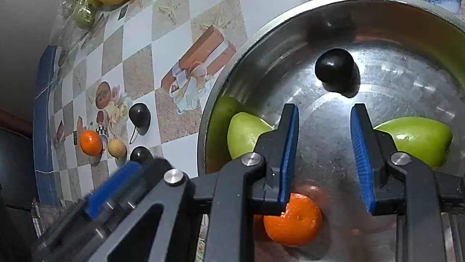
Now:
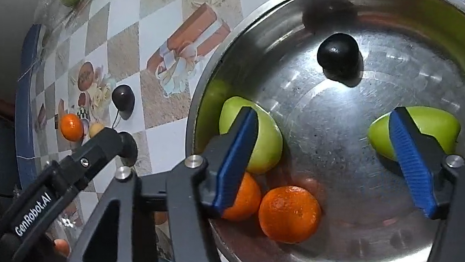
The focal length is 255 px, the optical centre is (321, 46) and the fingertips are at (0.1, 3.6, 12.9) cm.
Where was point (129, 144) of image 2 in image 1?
[146, 157]
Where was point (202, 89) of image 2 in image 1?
[210, 106]
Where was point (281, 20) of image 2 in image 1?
[280, 41]
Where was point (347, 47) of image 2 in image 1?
[342, 61]
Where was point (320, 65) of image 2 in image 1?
[320, 80]
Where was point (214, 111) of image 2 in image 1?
[222, 126]
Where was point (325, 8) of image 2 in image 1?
[322, 27]
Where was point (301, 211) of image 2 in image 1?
[302, 217]
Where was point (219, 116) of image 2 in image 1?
[227, 131]
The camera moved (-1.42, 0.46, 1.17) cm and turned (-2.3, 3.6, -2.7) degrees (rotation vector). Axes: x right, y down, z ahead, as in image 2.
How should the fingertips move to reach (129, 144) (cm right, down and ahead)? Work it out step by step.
In image 1: (146, 157)
Lens distortion: too large to triangulate
Estimated depth ≈ 17.9 cm
Right of the camera ≈ -18.5 cm
Down from the camera ≈ 9.4 cm
Offset = (right, down, depth) - fingertips = (-18.5, 9.4, 17.9) - (0.1, 3.6, 12.9) = (-18.6, 5.8, 5.0) cm
Would the fingertips close on that exact spot? no
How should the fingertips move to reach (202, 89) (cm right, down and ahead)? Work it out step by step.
In image 1: (210, 106)
Lens distortion: noticeable, but triangulation still works here
Without the rotation = (210, 106) rotated by (2.3, -3.6, 2.7) degrees = (189, 91)
Shift in x = 189 - 202 = -13 px
Pixels from centre = 189 - 321 = -132 px
Depth = (focal length × move right - pixels from centre × move ahead) / shift = (255 × (-1.42) - (-132) × 1.17) / (-13) = (-362.1 - (-154.44)) / (-13) = -207.66 / (-13) = 16.0 cm
Right of the camera ≈ -8.2 cm
Down from the camera ≈ 2.9 cm
Offset = (right, down, depth) - fingertips = (-8.2, 2.9, 16.0) - (0.1, 3.6, 12.9) = (-8.3, -0.7, 3.1) cm
Would the fingertips close on that exact spot? no
